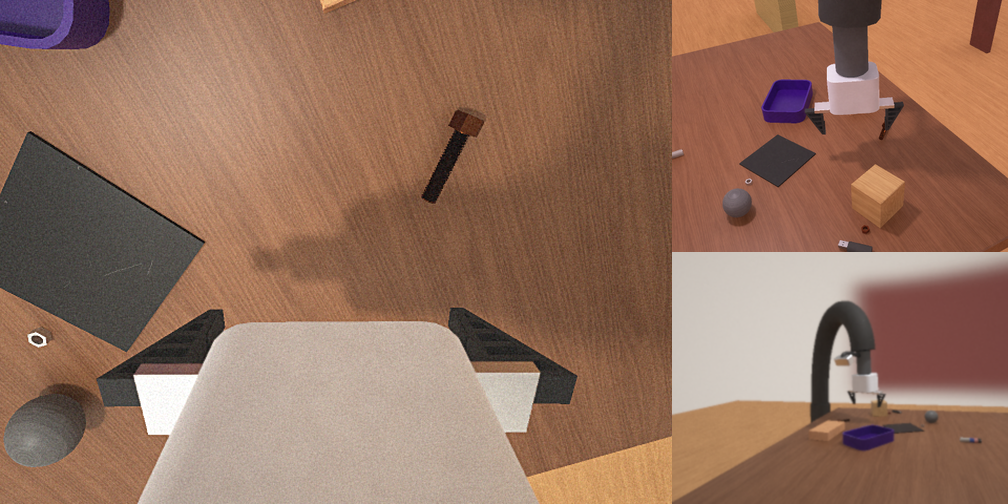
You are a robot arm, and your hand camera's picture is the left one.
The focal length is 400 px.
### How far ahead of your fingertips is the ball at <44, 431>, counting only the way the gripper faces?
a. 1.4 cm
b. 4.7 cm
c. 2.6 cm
c.

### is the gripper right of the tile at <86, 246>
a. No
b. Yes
b.

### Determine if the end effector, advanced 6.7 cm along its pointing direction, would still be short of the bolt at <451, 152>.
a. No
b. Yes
a.

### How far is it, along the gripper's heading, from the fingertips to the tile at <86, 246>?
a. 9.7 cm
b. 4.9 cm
b.

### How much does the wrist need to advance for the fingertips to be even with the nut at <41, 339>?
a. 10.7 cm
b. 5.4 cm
b.

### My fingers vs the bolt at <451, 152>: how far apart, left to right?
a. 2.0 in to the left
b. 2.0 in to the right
b.

